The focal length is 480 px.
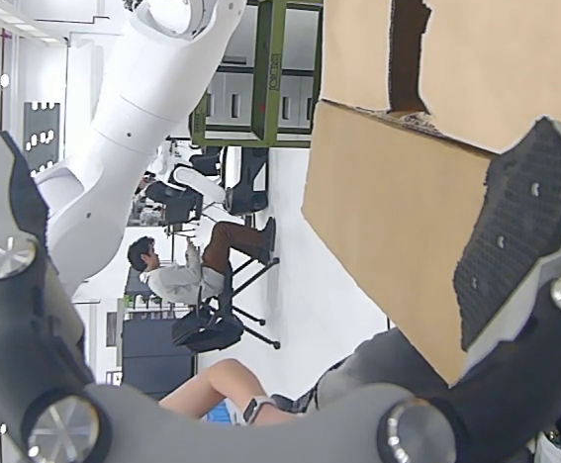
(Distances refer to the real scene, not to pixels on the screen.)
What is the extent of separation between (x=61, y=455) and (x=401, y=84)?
30.2cm

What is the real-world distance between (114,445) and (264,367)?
13.168 ft

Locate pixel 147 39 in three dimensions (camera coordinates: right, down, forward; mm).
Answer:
(-151, -206, 489)

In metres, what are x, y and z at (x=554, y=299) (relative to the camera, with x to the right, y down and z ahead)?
(0.040, 0.010, 0.073)

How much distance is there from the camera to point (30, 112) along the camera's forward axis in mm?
6409

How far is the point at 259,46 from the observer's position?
2.031 meters

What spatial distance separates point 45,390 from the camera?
0.229ft

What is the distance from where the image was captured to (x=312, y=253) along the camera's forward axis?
291.7 centimetres

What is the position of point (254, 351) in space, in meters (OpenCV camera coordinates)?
(-0.237, 0.964, 4.146)

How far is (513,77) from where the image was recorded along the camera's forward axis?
0.653ft

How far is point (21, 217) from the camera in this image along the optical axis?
0.306 feet

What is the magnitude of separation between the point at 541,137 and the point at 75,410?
87 millimetres

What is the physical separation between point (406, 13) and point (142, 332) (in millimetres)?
4340

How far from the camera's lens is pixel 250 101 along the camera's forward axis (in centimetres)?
221.4

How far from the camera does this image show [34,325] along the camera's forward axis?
77mm

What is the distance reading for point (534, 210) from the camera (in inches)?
3.25
